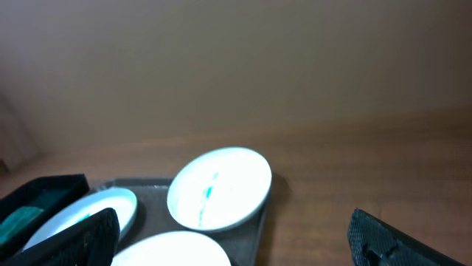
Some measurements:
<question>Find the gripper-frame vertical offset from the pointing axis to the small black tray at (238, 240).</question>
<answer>Down: 20.1 centimetres</answer>
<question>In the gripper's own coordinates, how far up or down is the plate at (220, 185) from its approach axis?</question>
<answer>Down: 19.3 centimetres</answer>
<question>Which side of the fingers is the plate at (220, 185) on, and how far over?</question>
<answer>Left: 2.6 centimetres</answer>
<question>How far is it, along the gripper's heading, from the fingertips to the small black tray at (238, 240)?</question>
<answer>16.6 centimetres</answer>
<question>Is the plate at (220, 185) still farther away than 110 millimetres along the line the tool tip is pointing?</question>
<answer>Yes</answer>
